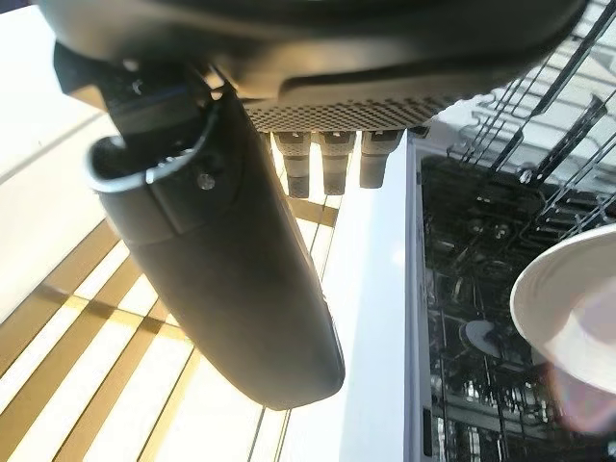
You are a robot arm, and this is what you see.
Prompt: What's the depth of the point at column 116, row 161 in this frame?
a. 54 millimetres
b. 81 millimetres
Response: a. 54 millimetres

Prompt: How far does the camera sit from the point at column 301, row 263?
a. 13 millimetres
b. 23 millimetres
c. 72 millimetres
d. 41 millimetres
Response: c. 72 millimetres

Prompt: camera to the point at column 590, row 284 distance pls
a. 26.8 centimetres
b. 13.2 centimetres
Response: a. 26.8 centimetres

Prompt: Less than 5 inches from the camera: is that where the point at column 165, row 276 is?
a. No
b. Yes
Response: b. Yes

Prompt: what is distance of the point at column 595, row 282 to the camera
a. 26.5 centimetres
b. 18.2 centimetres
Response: a. 26.5 centimetres

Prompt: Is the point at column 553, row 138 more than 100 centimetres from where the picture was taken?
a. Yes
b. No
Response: b. No

